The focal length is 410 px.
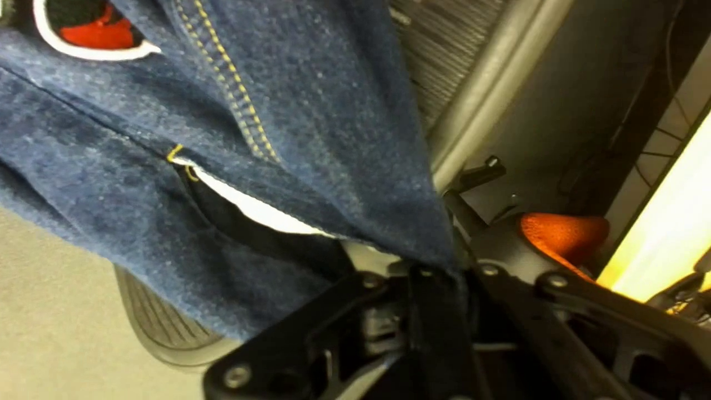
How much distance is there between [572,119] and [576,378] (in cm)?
187.4

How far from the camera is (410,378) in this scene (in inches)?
3.40

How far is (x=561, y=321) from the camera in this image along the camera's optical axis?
3.79 inches

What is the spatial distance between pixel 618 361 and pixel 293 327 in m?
0.083

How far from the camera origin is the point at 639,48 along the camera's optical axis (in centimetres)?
157.3

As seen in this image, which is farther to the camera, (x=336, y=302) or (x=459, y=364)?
(x=336, y=302)

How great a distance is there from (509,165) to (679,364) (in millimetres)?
1748

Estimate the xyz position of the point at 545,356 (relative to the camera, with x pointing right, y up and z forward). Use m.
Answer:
(0.039, -0.032, 0.084)

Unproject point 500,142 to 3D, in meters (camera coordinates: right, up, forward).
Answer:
(0.577, 0.235, 1.639)

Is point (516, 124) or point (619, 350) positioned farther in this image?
point (516, 124)

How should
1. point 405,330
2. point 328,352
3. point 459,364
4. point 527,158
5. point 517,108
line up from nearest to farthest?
point 459,364
point 328,352
point 405,330
point 517,108
point 527,158

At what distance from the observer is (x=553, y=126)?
1686 millimetres

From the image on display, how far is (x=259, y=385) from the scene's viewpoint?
0.084 m

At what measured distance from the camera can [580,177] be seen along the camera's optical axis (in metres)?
1.978

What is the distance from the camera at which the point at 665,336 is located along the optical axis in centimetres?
9.6

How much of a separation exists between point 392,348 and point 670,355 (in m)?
0.070

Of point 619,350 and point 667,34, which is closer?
point 619,350

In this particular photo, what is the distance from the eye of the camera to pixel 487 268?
0.129m

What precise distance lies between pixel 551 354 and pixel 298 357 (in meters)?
0.054

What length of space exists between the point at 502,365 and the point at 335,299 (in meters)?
0.045

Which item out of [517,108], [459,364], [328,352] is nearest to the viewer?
[459,364]

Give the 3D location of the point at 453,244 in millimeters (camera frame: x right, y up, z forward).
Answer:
(33, -15, 140)

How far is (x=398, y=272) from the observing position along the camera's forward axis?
0.440 ft
